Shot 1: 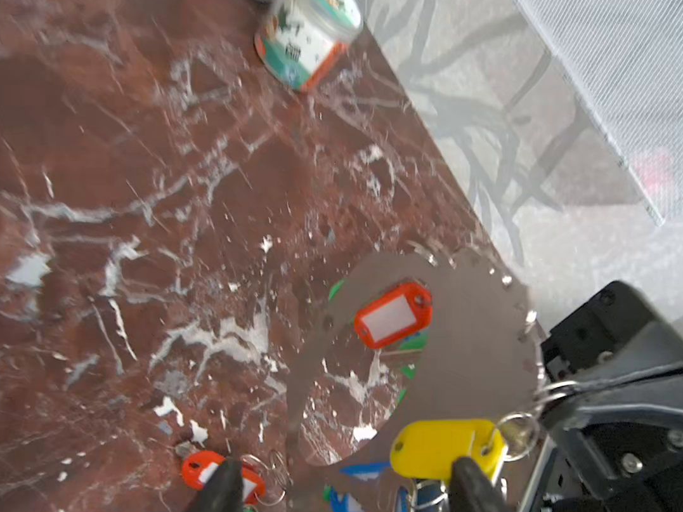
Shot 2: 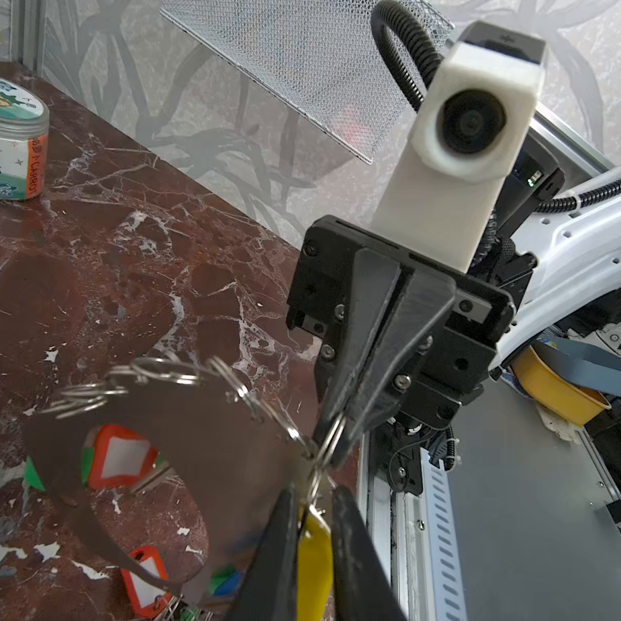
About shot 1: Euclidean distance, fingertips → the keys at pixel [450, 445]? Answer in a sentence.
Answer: The keys at pixel [450, 445] are 3.1 inches away.
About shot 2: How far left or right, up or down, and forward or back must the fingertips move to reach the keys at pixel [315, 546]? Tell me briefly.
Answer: Looks like 0.0 inches right, 0.1 inches down and 0.3 inches back.
